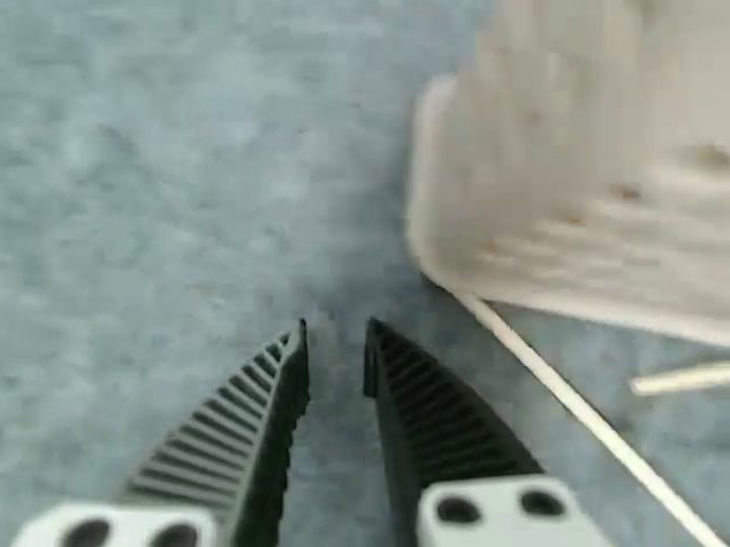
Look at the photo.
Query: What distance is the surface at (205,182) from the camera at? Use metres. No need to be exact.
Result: around 0.15 metres
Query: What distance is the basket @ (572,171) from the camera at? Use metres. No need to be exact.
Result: around 0.08 metres
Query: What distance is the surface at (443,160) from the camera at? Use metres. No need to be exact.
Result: around 0.14 metres
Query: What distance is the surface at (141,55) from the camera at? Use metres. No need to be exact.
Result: around 0.15 metres
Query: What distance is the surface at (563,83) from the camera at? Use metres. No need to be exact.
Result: around 0.08 metres
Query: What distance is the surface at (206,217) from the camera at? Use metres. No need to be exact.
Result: around 0.14 metres
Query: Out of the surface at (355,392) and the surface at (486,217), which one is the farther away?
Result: the surface at (355,392)
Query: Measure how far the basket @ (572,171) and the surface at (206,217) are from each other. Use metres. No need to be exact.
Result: around 0.10 metres
